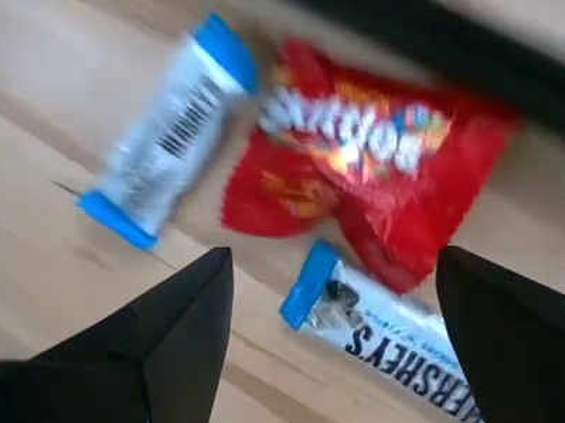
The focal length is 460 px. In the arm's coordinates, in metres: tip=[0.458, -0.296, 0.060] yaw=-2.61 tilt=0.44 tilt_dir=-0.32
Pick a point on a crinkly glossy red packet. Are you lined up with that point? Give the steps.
Crinkly glossy red packet: at (371, 152)
Spot straight below the gripper: (368, 240)
Offset right in the picture ≈ 0.001 m
Offset up in the picture ≈ 0.028 m
Picture right, in the arm's axes = (cos(yaw), sin(yaw)) = (cos(-2.61), sin(-2.61)) = (-0.862, -0.507)
Picture up, in the arm's axes = (-sin(yaw), cos(yaw)) = (0.507, -0.862)
Move = offset right · picture right + offset up · picture up = 0.001 · (-0.862, -0.507) + 0.028 · (0.507, -0.862) = (0.013, -0.025) m
Target = tip + move = (0.458, -0.296) + (0.013, -0.025) = (0.471, -0.321) m
Length of the move = √(0.013² + (-0.025)²) = 0.028 m
Lined up (within 0.02 m)? 0.028 ≥ 0.02, so no
